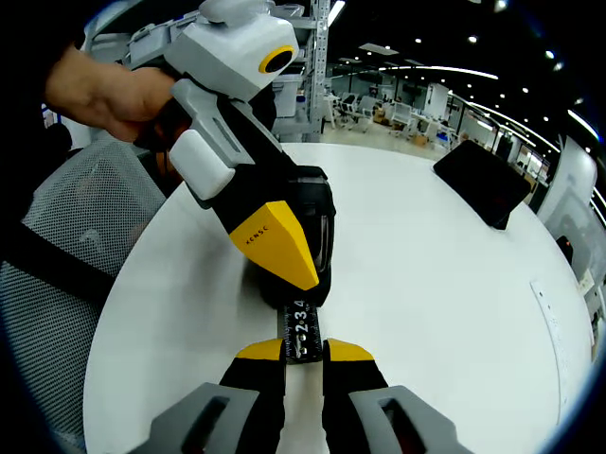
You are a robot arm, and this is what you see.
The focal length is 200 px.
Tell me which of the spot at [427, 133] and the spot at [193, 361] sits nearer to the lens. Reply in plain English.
It's the spot at [193, 361].
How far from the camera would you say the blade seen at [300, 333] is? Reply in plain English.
Estimated at 11.2 cm.
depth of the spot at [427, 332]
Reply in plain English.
I'd say 13.5 cm.
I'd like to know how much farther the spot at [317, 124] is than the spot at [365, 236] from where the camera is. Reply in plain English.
63.6 cm farther.
